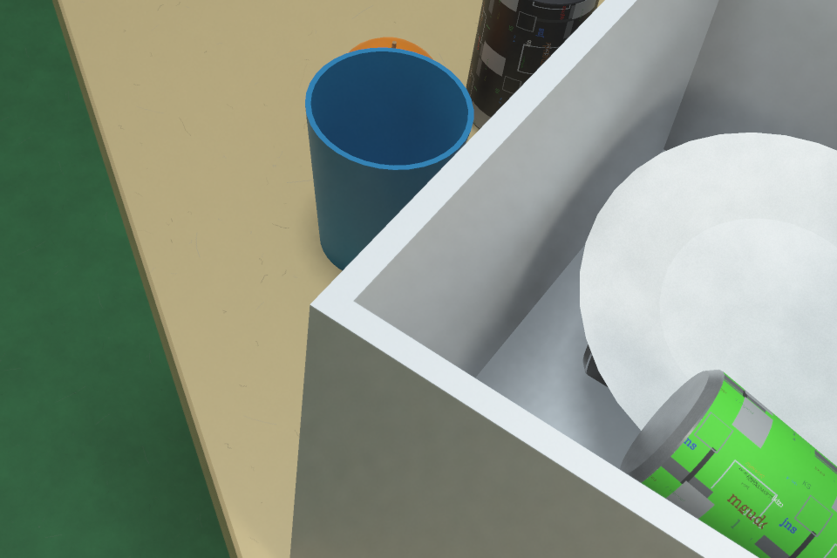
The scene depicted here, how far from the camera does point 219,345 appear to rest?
730 mm

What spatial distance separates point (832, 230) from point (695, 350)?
10.4 cm

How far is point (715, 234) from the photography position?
27.25 inches

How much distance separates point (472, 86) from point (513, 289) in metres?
0.182

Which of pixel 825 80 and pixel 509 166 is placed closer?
pixel 509 166

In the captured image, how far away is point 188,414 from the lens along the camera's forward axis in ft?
2.350

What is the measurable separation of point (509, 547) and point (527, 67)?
35.9 centimetres

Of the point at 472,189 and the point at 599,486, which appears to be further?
the point at 472,189

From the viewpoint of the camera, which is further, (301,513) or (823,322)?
(823,322)

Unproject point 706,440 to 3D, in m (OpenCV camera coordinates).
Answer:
(0.117, 0.066, 0.550)

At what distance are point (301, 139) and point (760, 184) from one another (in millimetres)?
282

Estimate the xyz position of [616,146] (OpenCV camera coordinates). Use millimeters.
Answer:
(107, -71, 730)

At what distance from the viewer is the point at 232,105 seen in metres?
0.839

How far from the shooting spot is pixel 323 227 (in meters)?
0.753

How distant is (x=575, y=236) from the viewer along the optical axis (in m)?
0.761

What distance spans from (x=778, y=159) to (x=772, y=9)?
0.307ft

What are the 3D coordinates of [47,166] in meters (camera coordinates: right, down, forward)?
(-0.552, -0.167, 2.016)

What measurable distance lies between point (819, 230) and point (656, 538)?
0.989 feet

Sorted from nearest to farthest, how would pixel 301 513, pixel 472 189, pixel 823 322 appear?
1. pixel 472 189
2. pixel 301 513
3. pixel 823 322

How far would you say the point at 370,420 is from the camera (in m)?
0.511

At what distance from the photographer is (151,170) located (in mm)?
800

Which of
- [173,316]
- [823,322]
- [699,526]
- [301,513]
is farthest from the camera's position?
[173,316]

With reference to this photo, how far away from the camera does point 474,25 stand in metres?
0.908
